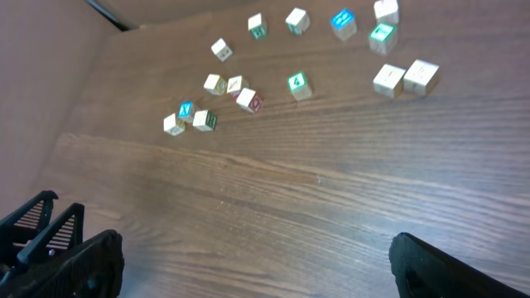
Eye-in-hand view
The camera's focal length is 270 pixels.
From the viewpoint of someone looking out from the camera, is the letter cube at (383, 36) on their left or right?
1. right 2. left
1
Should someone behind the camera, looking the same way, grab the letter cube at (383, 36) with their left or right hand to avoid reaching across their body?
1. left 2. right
2
